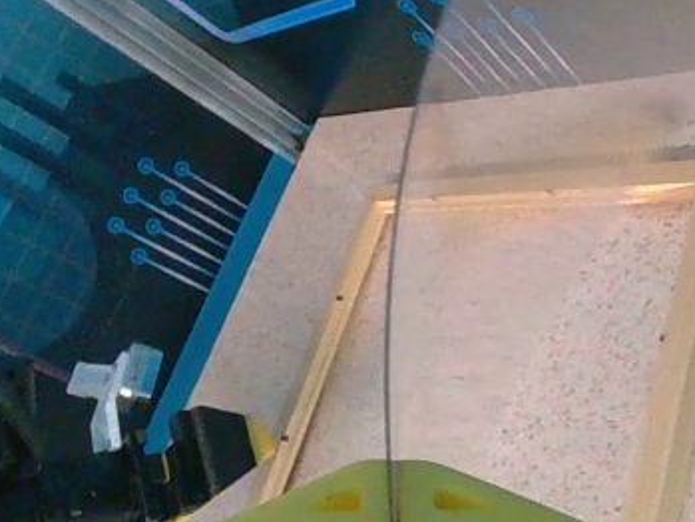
> What's the depth of the spot at pixel x=60, y=240 in this frame?
82.3 cm.
> Give me the depth of the spot at pixel x=212, y=244.
92.8 cm.
> Measure how far the spot at pixel x=652, y=263 and the spot at pixel x=212, y=244 are from each other.
56.1 cm.
> Quick one: depth of the spot at pixel x=136, y=228?
87.1 cm.
> How far does the spot at pixel x=652, y=263 lie from the point of view of this shot?
49.4 cm.
> Check: the spot at pixel x=140, y=34 nearer than 34 cm to camera?
No.
> Could you tell me how far apart the spot at pixel x=78, y=130 and the spot at pixel x=136, y=228 really are?
12.1 cm.
